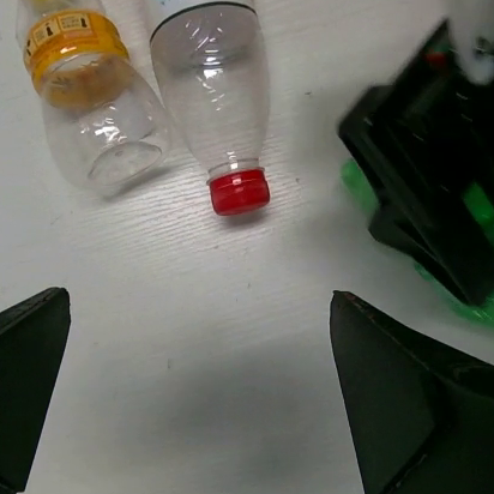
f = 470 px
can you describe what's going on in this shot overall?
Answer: the camera looks down at a pale, lightly grained surface with clear plastic bottles lying near the top. a blurry black object sits at the right with something green and see-through beneath it. two dark gripper fingers poke in from the lower left and right, and they aren't holding anything.
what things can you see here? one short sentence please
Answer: there are two clear plastic bottles, one with a red cap and one with a yellow-orange label, plus a black object, something green and translucent, and two black gripper fingers.
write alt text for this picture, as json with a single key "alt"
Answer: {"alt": "clear plastic bottles on a pale surface, seen between two black gripper fingers, with a blurry black object and something green at the right"}
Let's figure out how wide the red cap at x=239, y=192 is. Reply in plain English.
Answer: Maybe 1.2 inches.
